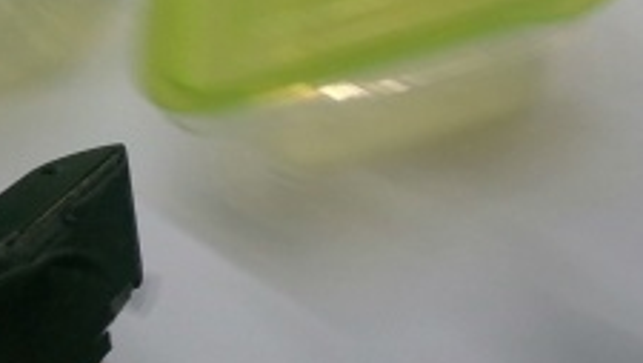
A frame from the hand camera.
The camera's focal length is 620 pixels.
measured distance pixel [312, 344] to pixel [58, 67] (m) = 0.156
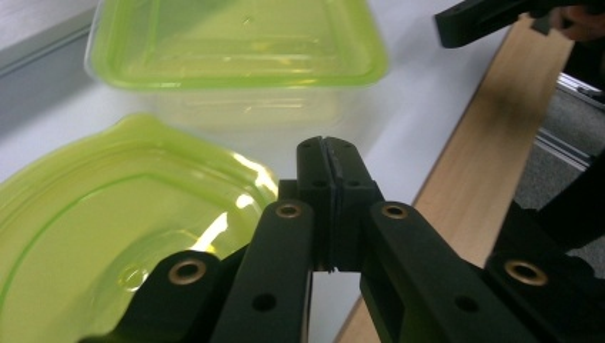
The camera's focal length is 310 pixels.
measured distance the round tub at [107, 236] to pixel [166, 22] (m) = 0.170
